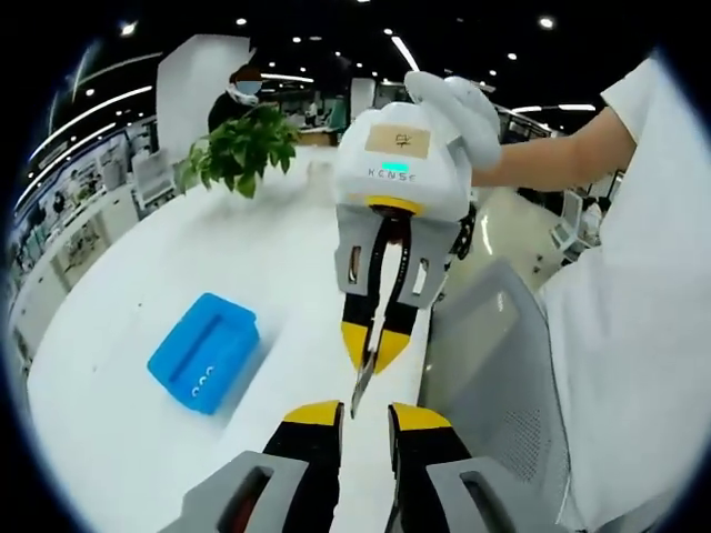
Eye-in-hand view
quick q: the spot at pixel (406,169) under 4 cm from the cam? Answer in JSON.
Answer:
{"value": false}
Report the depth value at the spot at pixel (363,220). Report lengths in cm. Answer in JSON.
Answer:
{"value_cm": 15.1}
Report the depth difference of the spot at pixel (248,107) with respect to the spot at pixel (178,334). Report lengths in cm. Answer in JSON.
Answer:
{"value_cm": 76.2}
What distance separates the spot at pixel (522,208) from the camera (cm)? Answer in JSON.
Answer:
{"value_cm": 326.5}
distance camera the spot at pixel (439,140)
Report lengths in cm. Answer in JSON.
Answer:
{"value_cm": 7.7}
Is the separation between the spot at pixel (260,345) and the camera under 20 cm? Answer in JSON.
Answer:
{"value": false}
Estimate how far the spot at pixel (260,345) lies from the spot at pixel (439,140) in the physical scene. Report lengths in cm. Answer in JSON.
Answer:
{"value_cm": 34.5}
